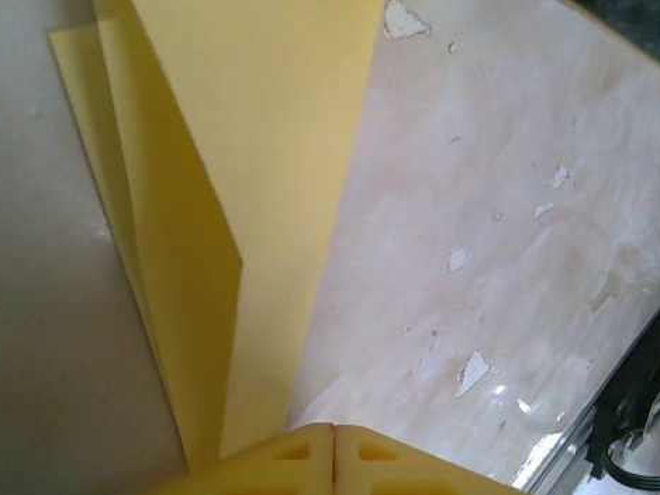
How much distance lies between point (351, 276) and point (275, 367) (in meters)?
0.020

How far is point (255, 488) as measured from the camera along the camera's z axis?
7.2cm

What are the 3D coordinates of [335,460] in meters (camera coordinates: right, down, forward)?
(0.001, 0.030, 0.078)

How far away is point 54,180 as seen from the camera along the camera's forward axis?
0.055m

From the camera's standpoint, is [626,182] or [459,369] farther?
[626,182]

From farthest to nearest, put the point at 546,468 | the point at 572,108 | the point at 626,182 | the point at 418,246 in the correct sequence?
the point at 546,468 → the point at 626,182 → the point at 572,108 → the point at 418,246

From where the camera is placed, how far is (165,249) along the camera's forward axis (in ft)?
0.214

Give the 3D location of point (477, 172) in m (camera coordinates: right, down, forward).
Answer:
(0.031, -0.016, 0.115)

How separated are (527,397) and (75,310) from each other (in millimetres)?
167

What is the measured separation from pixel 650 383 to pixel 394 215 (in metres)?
0.286

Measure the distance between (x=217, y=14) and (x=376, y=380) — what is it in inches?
3.09

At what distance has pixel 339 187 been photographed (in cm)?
8.3

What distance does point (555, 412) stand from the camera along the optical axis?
22.5 centimetres

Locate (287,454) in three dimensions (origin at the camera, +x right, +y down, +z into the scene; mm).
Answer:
(-6, 31, 81)

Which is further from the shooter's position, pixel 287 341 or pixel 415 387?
pixel 415 387

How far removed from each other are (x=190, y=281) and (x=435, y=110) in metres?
0.054

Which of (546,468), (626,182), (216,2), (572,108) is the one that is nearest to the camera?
(216,2)

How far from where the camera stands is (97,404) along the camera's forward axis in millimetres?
67

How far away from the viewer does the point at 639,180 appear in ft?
0.665

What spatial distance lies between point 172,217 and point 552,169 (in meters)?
0.109

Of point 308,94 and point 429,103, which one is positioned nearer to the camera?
point 308,94

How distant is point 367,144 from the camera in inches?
3.43

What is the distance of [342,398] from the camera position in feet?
0.349
